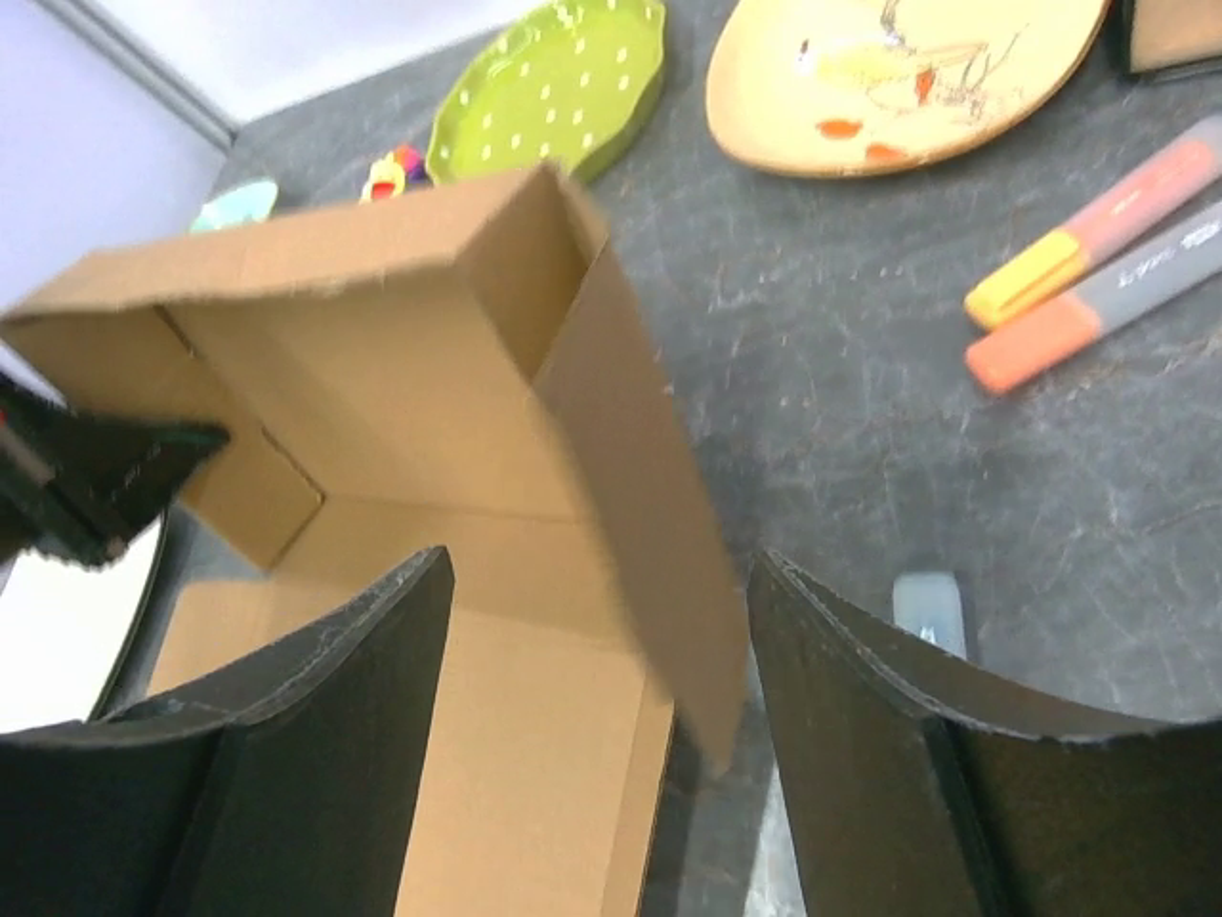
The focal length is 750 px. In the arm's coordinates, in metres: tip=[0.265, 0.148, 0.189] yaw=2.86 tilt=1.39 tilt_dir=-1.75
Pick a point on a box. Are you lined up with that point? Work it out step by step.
Box: pixel (426, 367)
Going straight down, the gripper lands at: (825, 704)
Offset right in the picture ≈ -0.123 m
Offset up in the picture ≈ 0.133 m
Picture right, in the arm's axes = (cos(yaw), sin(yaw)) = (cos(2.86), sin(2.86)) = (-0.961, 0.278)
Picture up, in the arm's axes = (-sin(yaw), cos(yaw)) = (-0.278, -0.961)
Move = offset right × picture right + offset up × picture up = -0.123 × (-0.961, 0.278) + 0.133 × (-0.278, -0.961) = (0.081, -0.162) m
Target = tip + move = (0.265, 0.148) + (0.081, -0.162) = (0.346, -0.014) m
Distance to move = √(0.081² + (-0.162)²) = 0.181 m
Lined up (within 0.02 m)? 0.181 ≥ 0.02, so no
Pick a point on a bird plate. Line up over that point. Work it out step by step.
Bird plate: pixel (825, 86)
Going straight down, the gripper lands at: (825, 704)
Offset right in the picture ≈ 0.051 m
Offset up in the picture ≈ 0.313 m
Picture right, in the arm's axes = (cos(yaw), sin(yaw)) = (cos(2.86), sin(2.86)) = (-0.961, 0.278)
Picture up, in the arm's axes = (-sin(yaw), cos(yaw)) = (-0.278, -0.961)
Move = offset right × picture right + offset up × picture up = 0.051 × (-0.961, 0.278) + 0.313 × (-0.278, -0.961) = (-0.136, -0.287) m
Target = tip + move = (0.265, 0.148) + (-0.136, -0.287) = (0.129, -0.139) m
Distance to move = √((-0.136)² + (-0.287)²) = 0.318 m
Lined up before the move (within 0.02 m)? 0.318 ≥ 0.02, so no
